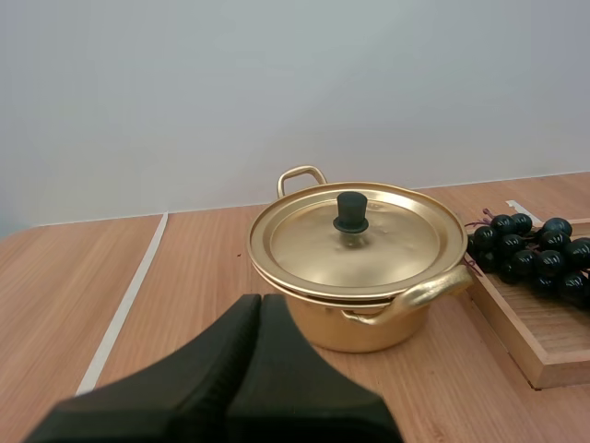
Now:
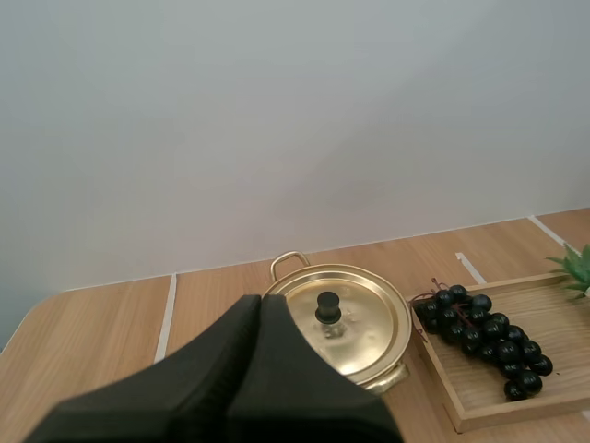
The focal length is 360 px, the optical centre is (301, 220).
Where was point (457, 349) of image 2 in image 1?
[524, 289]
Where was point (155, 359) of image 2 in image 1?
[127, 291]
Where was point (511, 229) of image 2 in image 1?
[572, 181]
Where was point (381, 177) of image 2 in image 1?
[417, 101]
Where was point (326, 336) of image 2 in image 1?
[348, 245]
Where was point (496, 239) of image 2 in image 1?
[555, 189]
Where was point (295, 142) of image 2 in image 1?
[316, 43]
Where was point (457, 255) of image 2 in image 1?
[509, 202]
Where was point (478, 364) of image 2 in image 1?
[556, 307]
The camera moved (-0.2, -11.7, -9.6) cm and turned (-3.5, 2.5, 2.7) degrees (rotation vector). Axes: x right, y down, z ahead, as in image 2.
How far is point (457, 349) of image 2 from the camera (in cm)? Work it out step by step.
In image 1: (524, 289)
Lens distortion: small
Corrected for the turn = (524, 289) rotated by (3.5, -2.5, -2.7) degrees = (503, 255)
Parallax in y = 255 - 349 = -94 px
Pixels from centre = 255 - 220 = 35 px
Depth = (focal length * move down - pixels from centre * move ahead) / parallax = (360 * (-11.7) - 35 * (-9.6)) / (-94) = (-4212 - (-336)) / (-94) = -3876 / (-94) = 41.2 cm
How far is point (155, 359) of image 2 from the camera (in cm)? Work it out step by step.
In image 1: (127, 291)
Lens distortion: small
Corrected for the turn = (127, 291) rotated by (3.5, -2.5, -2.7) degrees = (112, 278)
Parallax in y = 278 - 359 = -81 px
Pixels from centre = 278 - 220 = 58 px
Depth = (focal length * move down - pixels from centre * move ahead) / parallax = (360 * (-11.7) - 58 * (-9.6)) / (-81) = (-4212 - (-556.8)) / (-81) = -3655.2 / (-81) = 45.1 cm
